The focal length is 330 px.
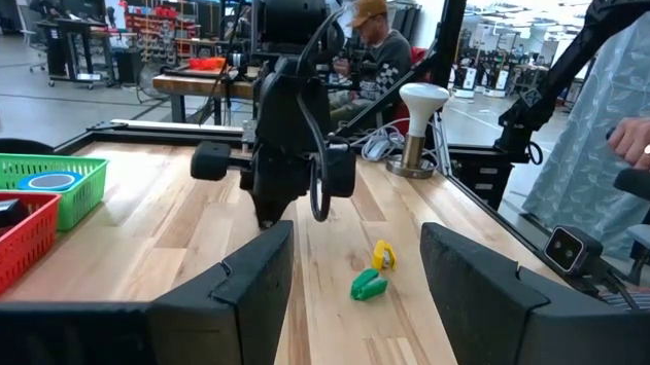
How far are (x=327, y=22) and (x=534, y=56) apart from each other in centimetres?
435.1

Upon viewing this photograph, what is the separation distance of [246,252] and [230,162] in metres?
0.32

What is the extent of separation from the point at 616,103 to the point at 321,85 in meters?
2.88

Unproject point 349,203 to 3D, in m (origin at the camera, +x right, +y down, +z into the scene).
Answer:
(0.040, 0.033, 0.533)

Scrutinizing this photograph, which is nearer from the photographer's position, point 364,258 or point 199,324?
point 199,324

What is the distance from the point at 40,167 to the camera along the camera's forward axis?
0.46 metres

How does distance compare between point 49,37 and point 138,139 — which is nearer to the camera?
point 138,139

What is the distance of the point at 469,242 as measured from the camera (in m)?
0.09

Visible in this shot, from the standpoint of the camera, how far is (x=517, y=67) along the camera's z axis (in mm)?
3765

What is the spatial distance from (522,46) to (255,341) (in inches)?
178.63

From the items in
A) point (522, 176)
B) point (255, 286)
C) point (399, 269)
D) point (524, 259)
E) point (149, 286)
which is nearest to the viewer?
point (255, 286)

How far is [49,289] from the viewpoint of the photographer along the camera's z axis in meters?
0.32

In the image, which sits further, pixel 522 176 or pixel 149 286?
pixel 522 176

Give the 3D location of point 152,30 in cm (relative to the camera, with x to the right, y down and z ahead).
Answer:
(-181.9, -161.4, 354.3)

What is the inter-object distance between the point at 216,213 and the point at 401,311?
28.1cm

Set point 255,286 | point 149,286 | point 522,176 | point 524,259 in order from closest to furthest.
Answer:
point 255,286
point 149,286
point 524,259
point 522,176

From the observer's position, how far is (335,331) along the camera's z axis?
0.967 ft

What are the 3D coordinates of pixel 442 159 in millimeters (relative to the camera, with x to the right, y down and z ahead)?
(253, -49, 715)

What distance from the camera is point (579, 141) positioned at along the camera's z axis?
263.4 cm

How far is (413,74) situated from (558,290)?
78.9 cm

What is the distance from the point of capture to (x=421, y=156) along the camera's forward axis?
72.8cm

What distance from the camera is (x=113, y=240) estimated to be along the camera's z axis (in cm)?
39.2

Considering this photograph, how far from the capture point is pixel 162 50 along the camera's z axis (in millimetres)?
3611
